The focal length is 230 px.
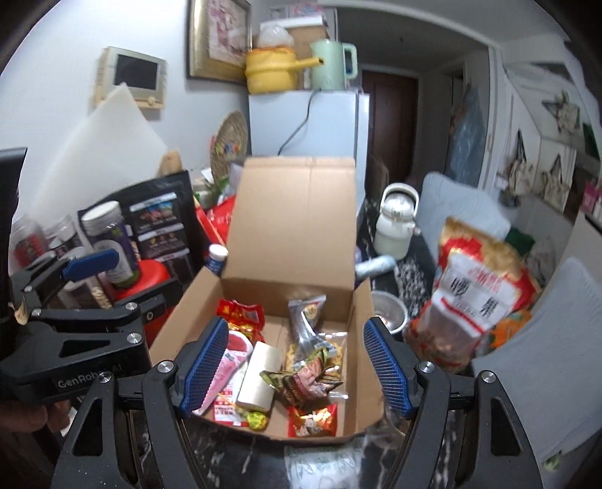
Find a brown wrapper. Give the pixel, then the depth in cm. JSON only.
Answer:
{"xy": [305, 380], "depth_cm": 25.3}

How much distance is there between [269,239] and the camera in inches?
15.81

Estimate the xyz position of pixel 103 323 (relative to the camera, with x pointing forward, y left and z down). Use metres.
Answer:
(0.079, 0.093, 0.032)

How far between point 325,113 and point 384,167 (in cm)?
36.5

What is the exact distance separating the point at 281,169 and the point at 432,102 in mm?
3316

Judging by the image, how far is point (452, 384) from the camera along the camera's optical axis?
67 mm

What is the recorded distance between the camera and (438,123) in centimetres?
228.8

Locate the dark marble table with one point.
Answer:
(251, 464)

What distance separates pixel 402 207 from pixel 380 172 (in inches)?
21.27

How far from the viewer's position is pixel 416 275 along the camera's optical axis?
53.1 cm

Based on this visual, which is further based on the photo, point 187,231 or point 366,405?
point 187,231

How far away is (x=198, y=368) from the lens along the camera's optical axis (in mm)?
79

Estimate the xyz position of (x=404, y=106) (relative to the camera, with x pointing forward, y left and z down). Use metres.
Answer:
(2.740, -1.666, -2.321)

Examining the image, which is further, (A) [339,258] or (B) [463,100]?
(B) [463,100]

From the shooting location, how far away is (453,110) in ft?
5.051

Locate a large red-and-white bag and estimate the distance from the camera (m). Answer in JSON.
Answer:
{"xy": [474, 301], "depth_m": 0.240}

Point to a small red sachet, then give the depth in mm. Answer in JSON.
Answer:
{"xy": [312, 419], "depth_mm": 241}

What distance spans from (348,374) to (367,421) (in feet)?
0.421

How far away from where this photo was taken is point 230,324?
0.369 metres

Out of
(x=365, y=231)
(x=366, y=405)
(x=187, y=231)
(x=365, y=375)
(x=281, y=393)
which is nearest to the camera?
(x=366, y=405)

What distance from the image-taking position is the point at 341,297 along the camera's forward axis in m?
0.381
